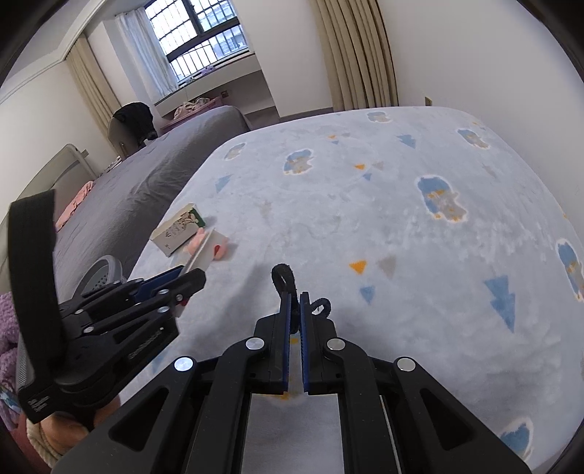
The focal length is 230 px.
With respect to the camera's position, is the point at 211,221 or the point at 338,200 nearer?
the point at 338,200

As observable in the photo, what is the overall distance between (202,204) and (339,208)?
0.244 meters

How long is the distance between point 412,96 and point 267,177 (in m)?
1.342

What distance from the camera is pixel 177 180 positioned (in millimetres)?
683

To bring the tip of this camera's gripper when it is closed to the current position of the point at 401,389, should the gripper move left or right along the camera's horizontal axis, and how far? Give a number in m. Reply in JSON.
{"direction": "right", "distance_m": 0.033}

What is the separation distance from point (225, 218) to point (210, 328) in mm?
168

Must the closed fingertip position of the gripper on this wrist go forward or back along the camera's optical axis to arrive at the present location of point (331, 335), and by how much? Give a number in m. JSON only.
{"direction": "back", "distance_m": 0.042}

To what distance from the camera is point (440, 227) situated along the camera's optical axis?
0.199 m

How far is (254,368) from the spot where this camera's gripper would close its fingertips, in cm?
6.1

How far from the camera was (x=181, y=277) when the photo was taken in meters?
0.156

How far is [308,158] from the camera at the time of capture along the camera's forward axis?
0.360 meters

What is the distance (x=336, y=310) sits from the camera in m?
0.183

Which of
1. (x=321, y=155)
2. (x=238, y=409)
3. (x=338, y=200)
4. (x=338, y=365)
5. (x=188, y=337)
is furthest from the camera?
(x=321, y=155)

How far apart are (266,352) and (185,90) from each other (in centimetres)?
272.1

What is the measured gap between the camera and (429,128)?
0.333m

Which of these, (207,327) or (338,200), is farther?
(338,200)

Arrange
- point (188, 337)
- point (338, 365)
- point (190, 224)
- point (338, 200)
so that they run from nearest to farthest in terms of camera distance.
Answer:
point (338, 365) < point (188, 337) < point (338, 200) < point (190, 224)

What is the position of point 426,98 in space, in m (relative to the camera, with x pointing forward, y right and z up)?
(0.803, 0.680, 0.774)

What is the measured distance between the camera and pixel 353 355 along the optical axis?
71mm

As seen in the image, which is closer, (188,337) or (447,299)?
(447,299)

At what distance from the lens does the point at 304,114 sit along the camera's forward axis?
1762mm

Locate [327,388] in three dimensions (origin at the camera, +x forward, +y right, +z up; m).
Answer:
(0.065, 0.012, -0.047)

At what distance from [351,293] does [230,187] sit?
28.4 centimetres

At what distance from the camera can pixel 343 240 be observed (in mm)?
229

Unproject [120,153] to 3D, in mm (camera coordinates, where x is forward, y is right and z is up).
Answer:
(1493, -1628, 897)

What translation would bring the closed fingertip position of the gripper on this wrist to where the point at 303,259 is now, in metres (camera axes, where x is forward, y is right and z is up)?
(0.099, 0.009, 0.026)

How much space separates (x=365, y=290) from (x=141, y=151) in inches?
62.08
